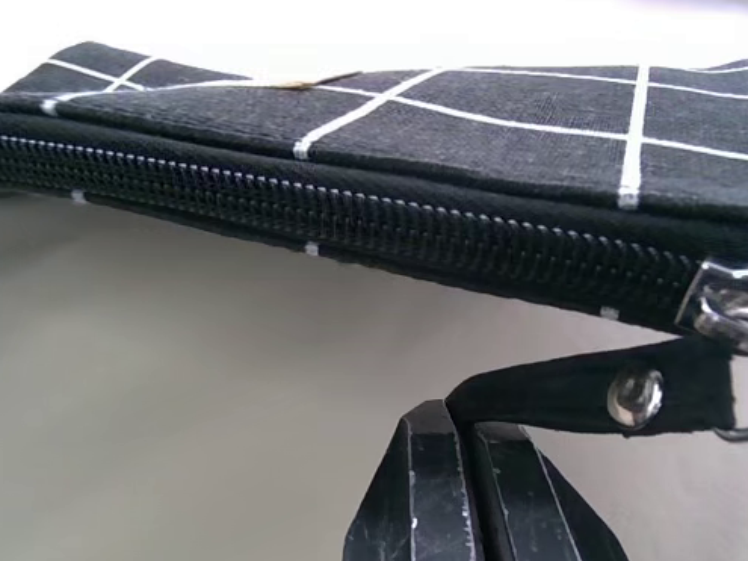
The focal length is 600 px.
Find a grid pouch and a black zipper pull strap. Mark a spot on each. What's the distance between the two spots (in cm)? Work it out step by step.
Grid pouch: pixel (677, 200), depth ~ 6.5 cm
Black zipper pull strap: pixel (667, 387), depth ~ 6.9 cm
Offset across the image ~ 2.1 cm
Depth offset = 6.9 - 6.5 = 0.4 cm
Straight-line distance = sqrt(offset across the image**2 + depth offset**2) = sqrt(2.1**2 + 0.4**2) = 2.1 cm
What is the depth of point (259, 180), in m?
0.078
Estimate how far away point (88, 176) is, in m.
0.090
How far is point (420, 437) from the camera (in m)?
0.076
